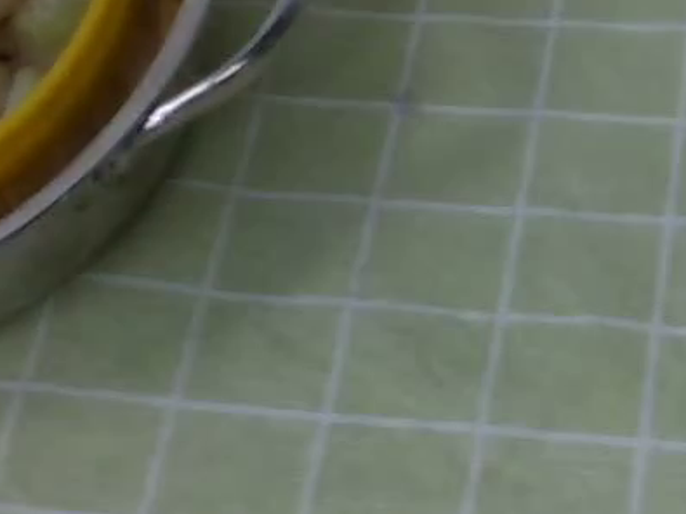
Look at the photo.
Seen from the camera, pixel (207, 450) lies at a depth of 0.485 m.
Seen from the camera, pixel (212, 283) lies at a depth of 0.517 m.
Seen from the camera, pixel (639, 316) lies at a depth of 0.476 m.
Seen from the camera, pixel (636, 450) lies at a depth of 0.452 m.
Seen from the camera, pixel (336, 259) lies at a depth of 0.513 m.
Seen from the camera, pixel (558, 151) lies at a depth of 0.516 m.
